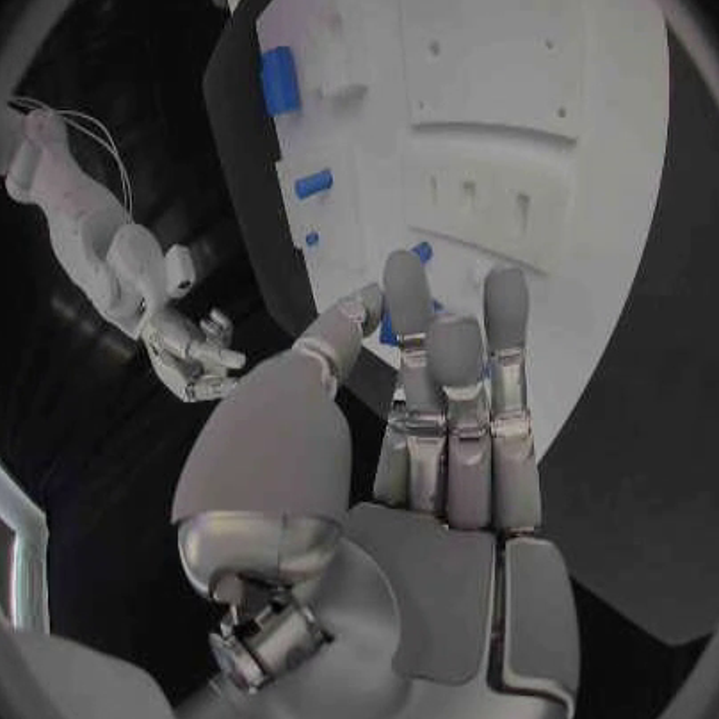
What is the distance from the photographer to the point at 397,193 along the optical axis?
0.183m

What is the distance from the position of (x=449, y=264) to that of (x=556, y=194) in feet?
0.306

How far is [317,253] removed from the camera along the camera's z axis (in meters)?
0.284

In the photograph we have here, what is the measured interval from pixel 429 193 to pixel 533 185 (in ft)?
0.239

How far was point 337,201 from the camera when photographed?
0.221m

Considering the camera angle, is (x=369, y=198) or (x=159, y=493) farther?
(x=159, y=493)

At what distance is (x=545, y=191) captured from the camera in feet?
0.333

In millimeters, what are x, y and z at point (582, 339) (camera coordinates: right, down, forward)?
(157, -13, 128)

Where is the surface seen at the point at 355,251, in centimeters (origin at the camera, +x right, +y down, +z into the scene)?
(-0.5, -8.8, 24.1)

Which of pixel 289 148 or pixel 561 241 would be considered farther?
pixel 289 148

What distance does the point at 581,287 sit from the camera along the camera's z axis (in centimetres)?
11.6

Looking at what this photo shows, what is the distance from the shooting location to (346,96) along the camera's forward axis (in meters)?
0.164

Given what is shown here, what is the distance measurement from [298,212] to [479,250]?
211 mm

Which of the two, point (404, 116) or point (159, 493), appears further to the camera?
point (159, 493)

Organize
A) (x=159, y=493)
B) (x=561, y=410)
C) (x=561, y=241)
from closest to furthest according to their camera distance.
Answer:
(x=561, y=241) < (x=561, y=410) < (x=159, y=493)

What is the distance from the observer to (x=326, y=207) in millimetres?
235

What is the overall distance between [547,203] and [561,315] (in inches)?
2.56

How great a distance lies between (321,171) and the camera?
0.208 m

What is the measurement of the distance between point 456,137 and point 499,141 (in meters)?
0.029

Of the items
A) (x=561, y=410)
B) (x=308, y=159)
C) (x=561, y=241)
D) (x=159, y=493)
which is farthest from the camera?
(x=159, y=493)

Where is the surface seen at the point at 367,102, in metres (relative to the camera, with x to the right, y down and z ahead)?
(0.005, -0.165, 0.155)

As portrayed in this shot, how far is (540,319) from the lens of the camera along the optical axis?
147mm

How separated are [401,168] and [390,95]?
0.156 ft
